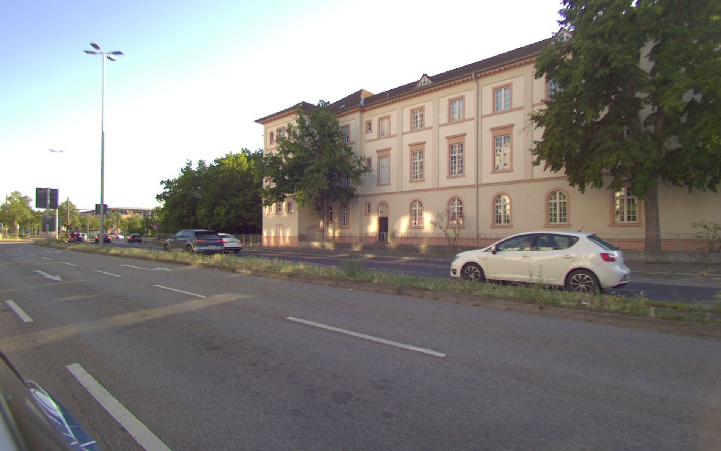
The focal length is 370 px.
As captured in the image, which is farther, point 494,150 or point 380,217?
point 380,217

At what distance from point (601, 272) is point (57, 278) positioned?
51.7 feet

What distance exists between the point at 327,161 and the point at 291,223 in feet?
26.9

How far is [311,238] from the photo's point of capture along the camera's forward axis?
36094 mm

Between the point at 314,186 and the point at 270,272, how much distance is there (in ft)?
57.2

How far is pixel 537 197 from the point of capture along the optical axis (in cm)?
2455

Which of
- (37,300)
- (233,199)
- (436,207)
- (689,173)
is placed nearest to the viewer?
(37,300)

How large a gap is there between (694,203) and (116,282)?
2612 centimetres

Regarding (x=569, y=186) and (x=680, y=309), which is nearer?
(x=680, y=309)

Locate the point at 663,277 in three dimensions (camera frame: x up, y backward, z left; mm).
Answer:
(-1016, -7323, -6030)

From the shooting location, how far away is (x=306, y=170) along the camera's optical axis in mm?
33590

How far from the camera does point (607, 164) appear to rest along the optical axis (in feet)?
54.5

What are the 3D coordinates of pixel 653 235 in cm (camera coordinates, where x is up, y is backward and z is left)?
(-54, -1828, -1458)

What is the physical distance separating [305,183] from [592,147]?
2046 centimetres

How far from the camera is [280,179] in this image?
3145 centimetres

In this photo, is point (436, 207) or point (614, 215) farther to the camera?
point (436, 207)

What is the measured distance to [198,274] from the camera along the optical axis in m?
12.9

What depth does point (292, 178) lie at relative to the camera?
3321 centimetres

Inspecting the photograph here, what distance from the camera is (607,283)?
7.64 metres

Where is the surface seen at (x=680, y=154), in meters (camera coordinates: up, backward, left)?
(3.16, -17.43, -15.15)

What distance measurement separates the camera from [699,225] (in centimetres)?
1922

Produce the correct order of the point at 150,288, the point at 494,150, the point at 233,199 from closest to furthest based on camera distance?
the point at 150,288, the point at 494,150, the point at 233,199

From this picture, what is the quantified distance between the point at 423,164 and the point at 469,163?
13.5 feet
